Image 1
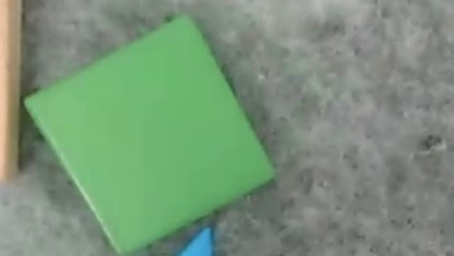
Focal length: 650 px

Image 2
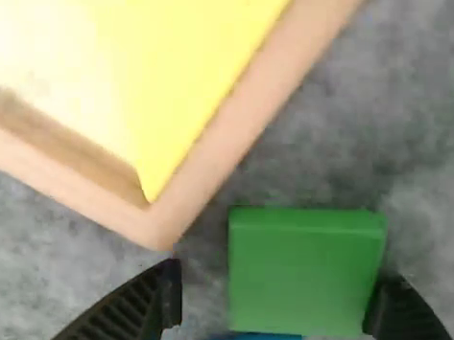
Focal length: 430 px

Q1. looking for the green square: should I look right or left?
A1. right

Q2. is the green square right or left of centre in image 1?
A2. left

